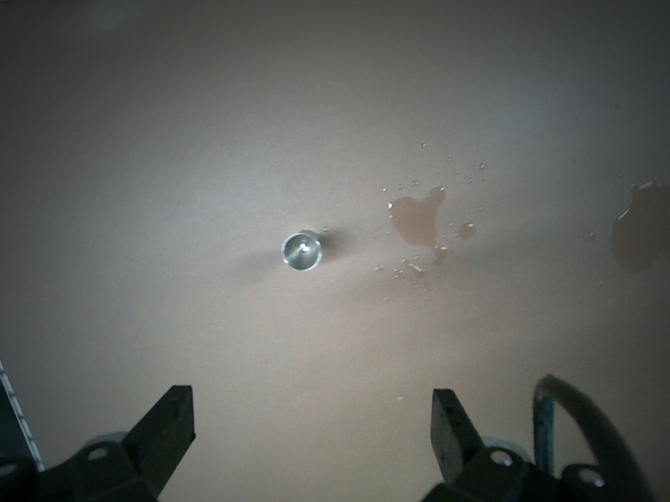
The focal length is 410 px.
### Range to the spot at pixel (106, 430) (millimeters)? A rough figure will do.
662

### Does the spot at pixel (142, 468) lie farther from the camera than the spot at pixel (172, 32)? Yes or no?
no

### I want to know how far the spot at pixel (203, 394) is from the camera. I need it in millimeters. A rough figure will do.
657

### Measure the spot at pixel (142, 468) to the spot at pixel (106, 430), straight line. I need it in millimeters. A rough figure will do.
705

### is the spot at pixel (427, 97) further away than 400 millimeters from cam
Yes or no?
yes

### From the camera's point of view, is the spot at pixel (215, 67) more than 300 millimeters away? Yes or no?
yes

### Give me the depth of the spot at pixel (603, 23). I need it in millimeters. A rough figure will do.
593

